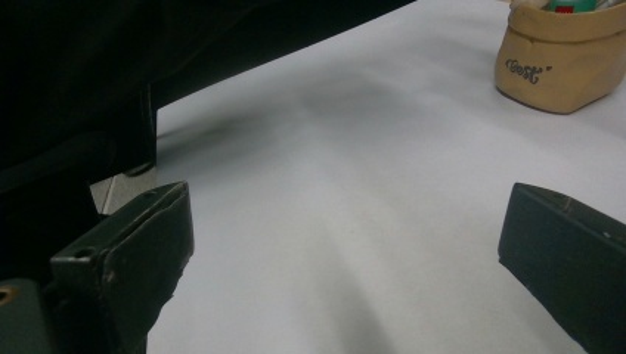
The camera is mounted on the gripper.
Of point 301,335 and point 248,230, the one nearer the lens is point 301,335.
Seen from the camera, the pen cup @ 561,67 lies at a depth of 22.4 centimeters.
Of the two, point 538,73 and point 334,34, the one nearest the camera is point 538,73.
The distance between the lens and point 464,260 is 18.3 centimeters.
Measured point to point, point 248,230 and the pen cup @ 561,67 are 25.5 centimeters apart.
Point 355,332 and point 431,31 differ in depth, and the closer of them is point 355,332.
